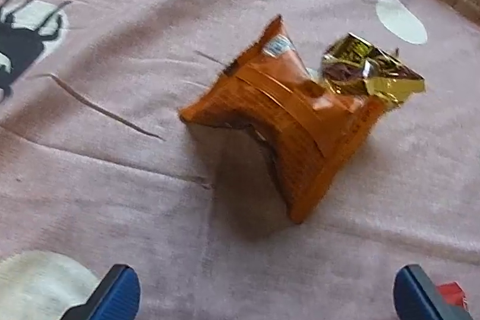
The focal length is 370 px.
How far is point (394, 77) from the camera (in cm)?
21.2
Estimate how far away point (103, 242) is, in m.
0.148
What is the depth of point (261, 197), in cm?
18.9
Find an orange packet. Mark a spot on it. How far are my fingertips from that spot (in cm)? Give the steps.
Where the fingertips would meet: at (271, 267), depth ≈ 13.1 cm
Orange packet: at (289, 123), depth ≈ 16.3 cm
Ahead = object depth - fingertip depth = 16.3 - 13.1 = 3.2 cm
Right of the fingertips ≈ 0.8 cm
Down from the fingertips ≈ -5.7 cm
Distance = √(ahead² + right² + down²) = √(3.2² + 0.8² + (-5.7)²) = 6.6 cm
